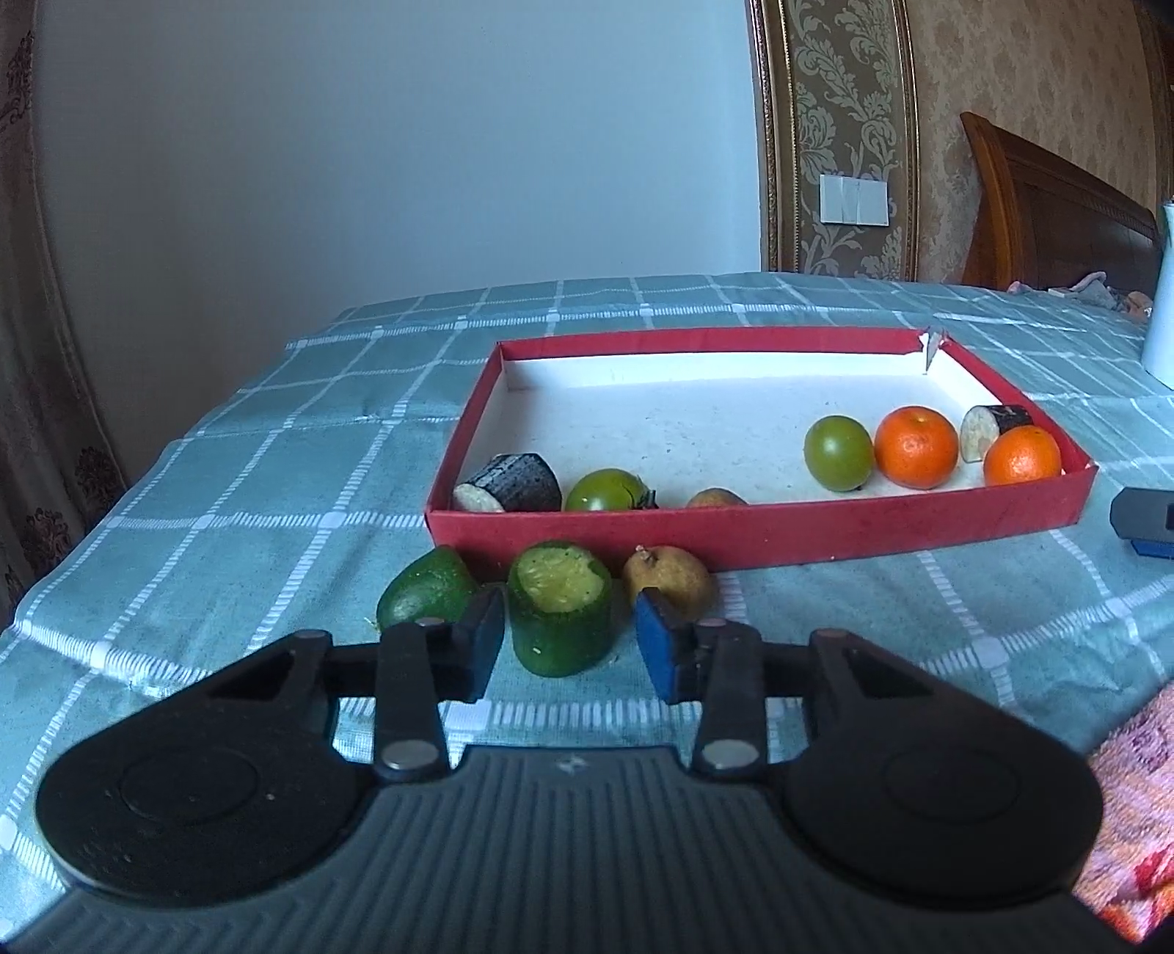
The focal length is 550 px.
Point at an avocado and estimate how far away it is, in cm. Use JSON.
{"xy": [425, 591], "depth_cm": 17.3}
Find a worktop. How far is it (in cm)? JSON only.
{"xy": [242, 484], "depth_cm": 29.0}
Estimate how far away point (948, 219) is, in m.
0.939
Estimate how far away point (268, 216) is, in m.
0.697
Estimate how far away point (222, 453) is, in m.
0.327
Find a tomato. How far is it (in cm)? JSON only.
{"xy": [605, 492], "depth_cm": 20.0}
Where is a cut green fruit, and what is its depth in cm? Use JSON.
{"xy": [561, 609], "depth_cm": 15.8}
